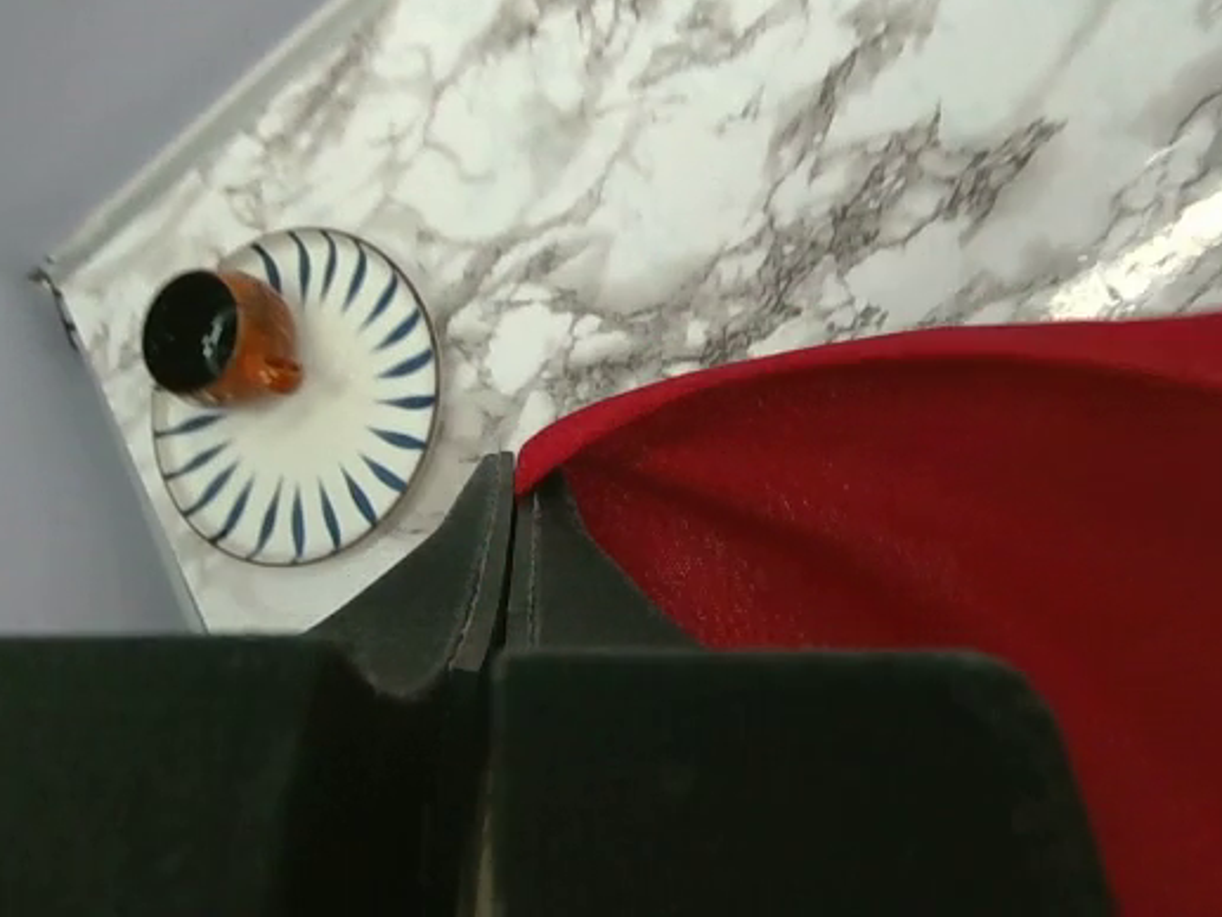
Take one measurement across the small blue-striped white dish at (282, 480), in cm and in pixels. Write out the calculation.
True span ~ 20.3 cm
Opposite edges: (224, 552), (379, 252)
Apparent span = sqrt((379 - 224)**2 + (552 - 252)**2) = 338 px
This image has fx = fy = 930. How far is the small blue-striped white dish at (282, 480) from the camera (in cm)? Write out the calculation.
Depth = focal length * true span / apparent span = 930 * 20.3 / 338 = 55.9 cm
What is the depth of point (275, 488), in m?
0.553
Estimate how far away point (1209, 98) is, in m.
0.421
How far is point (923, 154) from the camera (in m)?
0.462
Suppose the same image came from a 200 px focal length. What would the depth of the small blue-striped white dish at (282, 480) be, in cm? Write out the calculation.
Depth = focal length * true span / apparent span = 200 * 20.3 / 338 = 12.0 cm
